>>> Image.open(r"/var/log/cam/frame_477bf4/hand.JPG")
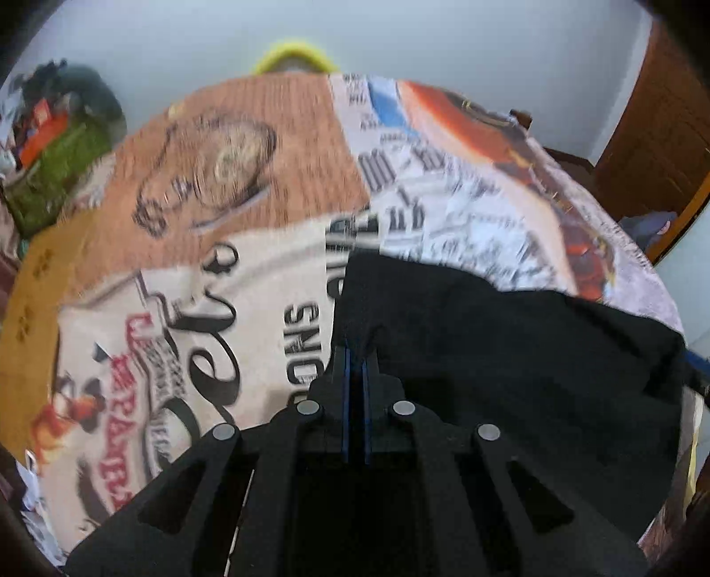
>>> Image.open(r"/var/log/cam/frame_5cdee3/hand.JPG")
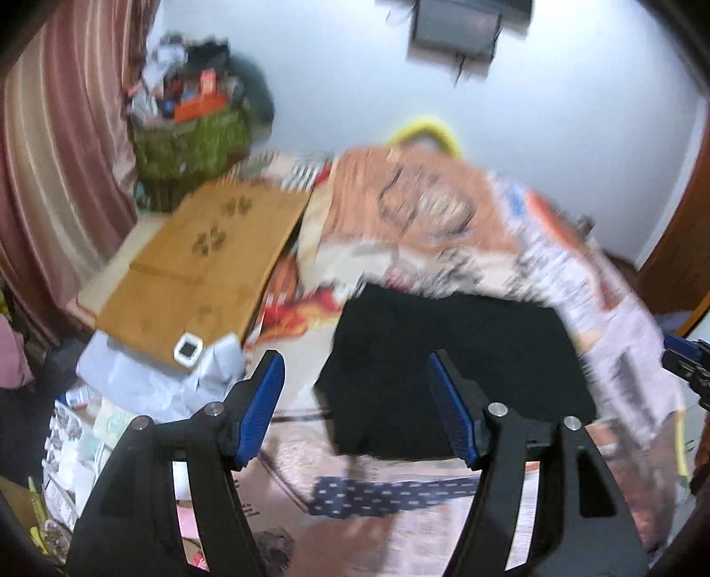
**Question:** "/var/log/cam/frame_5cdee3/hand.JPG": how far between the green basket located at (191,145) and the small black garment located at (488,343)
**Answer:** 137.7 cm

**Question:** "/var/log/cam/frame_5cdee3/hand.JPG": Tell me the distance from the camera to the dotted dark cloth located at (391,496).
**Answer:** 18.9 cm

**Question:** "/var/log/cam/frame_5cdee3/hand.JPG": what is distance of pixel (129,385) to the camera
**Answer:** 35.9 cm

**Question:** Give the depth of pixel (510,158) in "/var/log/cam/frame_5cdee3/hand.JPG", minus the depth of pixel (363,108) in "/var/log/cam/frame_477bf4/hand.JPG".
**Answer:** 88.9 cm

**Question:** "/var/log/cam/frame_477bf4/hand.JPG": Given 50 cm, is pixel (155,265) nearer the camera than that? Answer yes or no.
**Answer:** Yes

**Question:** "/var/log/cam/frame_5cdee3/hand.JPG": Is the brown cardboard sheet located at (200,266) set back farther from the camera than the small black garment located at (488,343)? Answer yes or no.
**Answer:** Yes

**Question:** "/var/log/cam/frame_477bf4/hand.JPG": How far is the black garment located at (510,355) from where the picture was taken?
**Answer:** 12.7 cm

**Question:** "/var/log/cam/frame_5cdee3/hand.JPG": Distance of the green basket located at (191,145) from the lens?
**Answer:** 99.5 cm

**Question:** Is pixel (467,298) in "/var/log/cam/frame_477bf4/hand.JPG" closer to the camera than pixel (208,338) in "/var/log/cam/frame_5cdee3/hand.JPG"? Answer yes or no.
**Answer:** Yes

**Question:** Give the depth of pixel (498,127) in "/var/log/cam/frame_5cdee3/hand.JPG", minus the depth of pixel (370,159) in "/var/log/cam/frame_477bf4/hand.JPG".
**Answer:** 86.2 cm

